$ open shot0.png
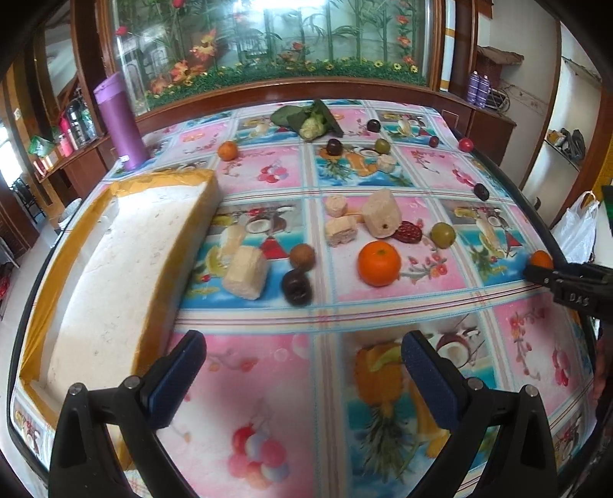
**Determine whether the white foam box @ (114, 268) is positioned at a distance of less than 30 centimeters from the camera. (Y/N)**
Y

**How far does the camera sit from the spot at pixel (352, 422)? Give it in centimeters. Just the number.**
12.2

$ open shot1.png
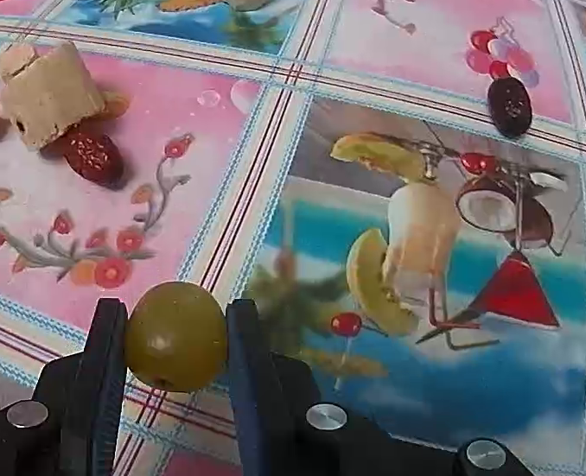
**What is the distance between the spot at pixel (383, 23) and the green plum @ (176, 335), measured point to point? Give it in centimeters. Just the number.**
20.7

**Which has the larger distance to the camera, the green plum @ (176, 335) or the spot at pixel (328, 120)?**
spot at pixel (328, 120)

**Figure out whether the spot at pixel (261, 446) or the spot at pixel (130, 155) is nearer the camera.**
spot at pixel (261, 446)

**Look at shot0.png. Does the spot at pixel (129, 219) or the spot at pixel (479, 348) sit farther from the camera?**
spot at pixel (129, 219)

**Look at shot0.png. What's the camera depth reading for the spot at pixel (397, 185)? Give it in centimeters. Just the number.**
26.6

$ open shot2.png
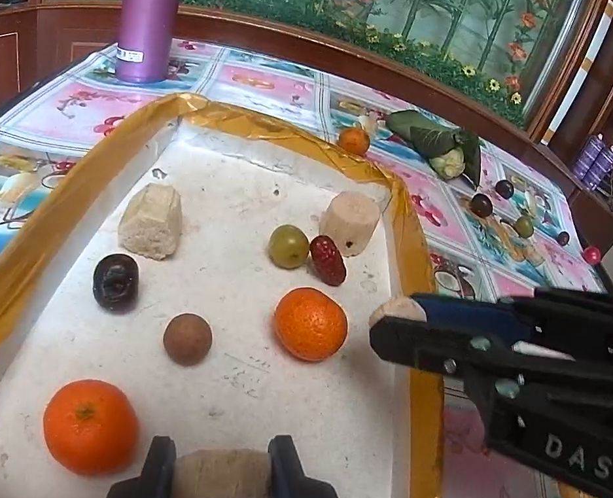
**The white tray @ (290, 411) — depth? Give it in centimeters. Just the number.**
16.8

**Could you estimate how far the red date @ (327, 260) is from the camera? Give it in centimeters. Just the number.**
22.8

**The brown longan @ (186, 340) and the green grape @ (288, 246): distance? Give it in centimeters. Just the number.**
9.0

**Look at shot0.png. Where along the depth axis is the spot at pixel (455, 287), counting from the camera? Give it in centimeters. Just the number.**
17.6

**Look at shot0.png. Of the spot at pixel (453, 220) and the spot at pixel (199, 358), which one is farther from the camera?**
spot at pixel (453, 220)

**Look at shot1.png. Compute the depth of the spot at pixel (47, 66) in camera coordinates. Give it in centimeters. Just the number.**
17.1

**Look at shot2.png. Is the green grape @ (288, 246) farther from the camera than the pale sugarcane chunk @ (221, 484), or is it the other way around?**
green grape

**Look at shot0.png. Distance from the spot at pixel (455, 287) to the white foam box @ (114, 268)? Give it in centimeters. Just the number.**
35.1

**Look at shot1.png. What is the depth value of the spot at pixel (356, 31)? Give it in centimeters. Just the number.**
24.9

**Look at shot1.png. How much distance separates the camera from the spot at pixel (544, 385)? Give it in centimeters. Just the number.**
15.6

